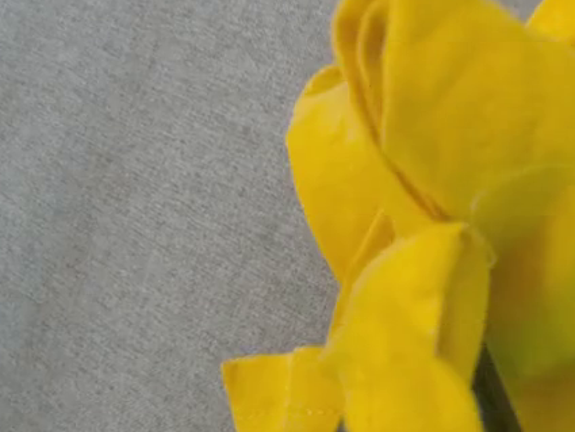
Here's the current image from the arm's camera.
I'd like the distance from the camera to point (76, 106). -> Its depth is about 21.5 centimeters.
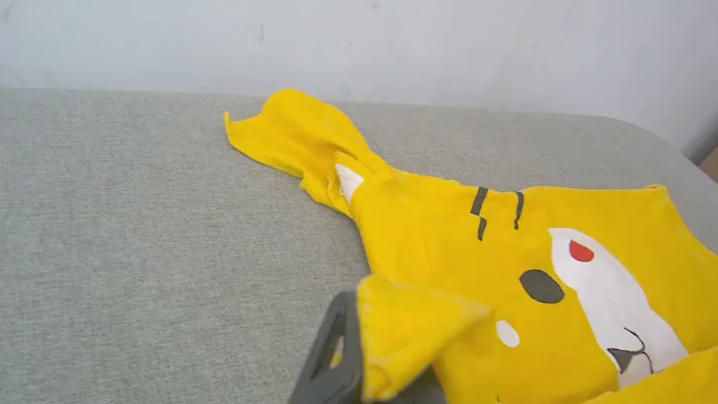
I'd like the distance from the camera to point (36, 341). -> Its depth is about 21.6 centimeters.
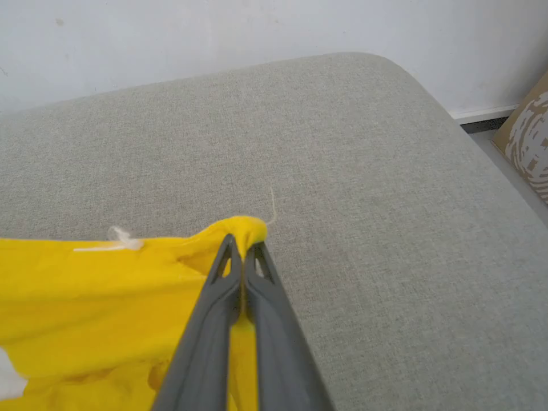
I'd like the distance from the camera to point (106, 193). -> Its depth is about 22.7 centimeters.
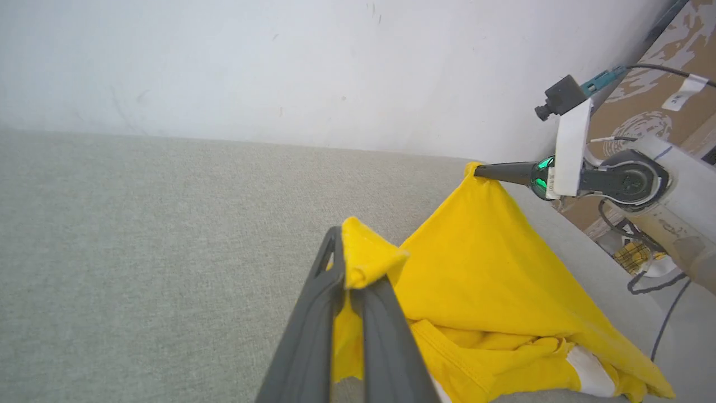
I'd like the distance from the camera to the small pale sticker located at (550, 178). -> Its depth is about 27.0 centimeters.
